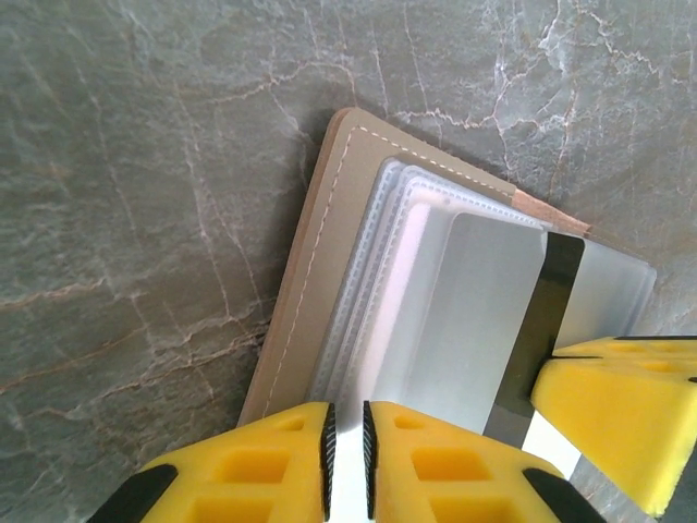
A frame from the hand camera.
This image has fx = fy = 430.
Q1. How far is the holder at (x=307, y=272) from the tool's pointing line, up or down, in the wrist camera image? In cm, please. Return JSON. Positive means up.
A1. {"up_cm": 3.4}

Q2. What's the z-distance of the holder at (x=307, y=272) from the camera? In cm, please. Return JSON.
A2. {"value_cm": 8.3}

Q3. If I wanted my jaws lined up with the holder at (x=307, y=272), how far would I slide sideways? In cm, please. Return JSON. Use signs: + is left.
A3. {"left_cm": 0.8}

